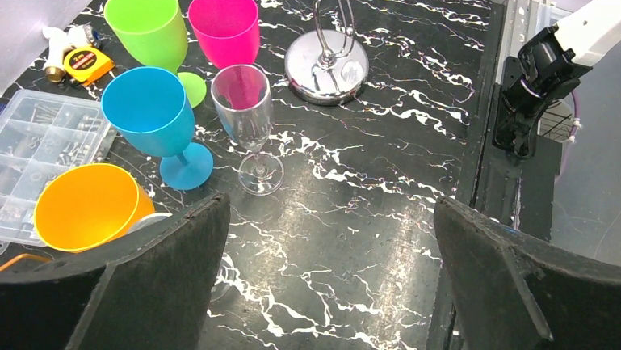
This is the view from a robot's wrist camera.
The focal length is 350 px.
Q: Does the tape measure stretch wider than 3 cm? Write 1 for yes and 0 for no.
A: 1
